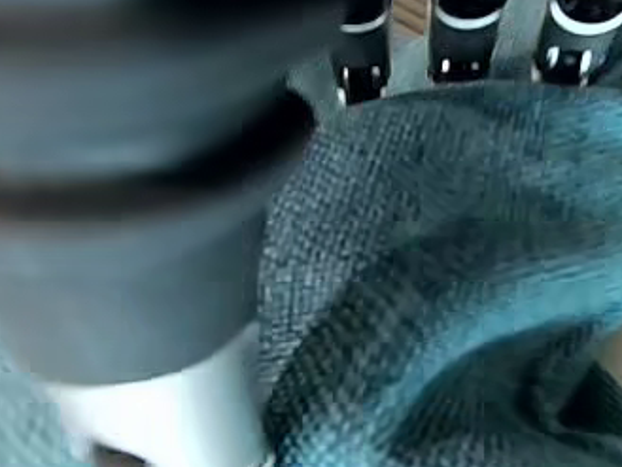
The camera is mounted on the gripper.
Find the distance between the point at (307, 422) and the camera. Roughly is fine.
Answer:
0.09 meters.
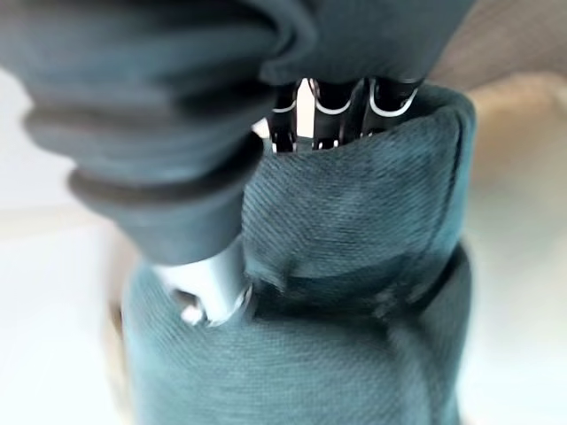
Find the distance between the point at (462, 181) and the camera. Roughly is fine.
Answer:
0.11 meters.
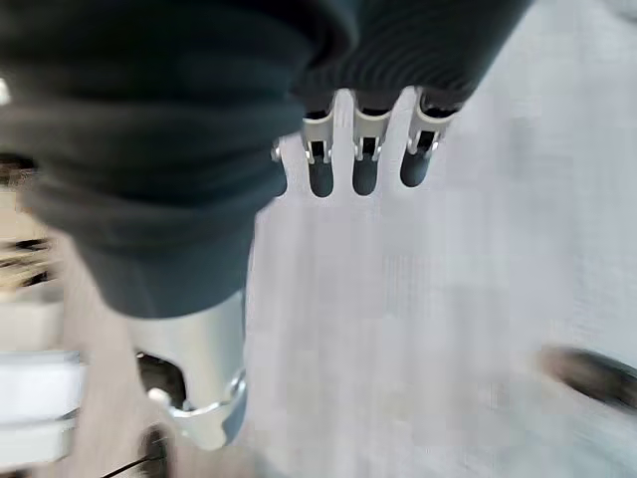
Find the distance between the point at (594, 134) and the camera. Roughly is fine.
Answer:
0.51 meters.
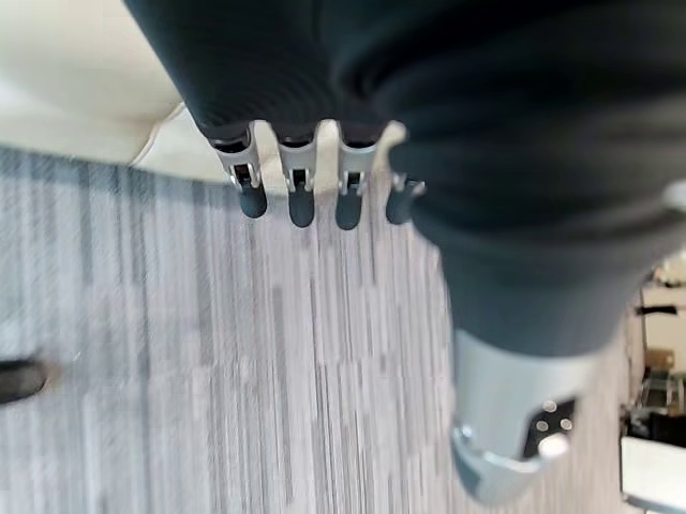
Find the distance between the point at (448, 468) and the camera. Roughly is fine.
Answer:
1.30 meters.
